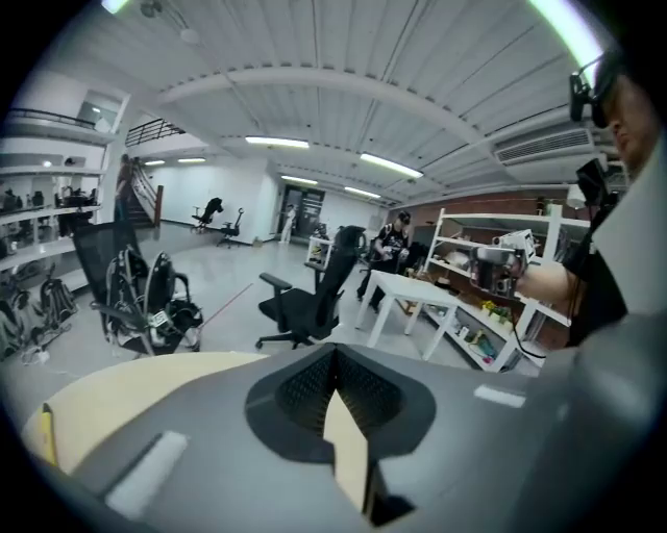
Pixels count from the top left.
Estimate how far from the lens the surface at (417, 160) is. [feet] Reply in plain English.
Depth: 9 feet.

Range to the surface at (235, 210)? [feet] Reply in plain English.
14 feet or so.

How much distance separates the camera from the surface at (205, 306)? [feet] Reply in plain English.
Close to 5 feet.

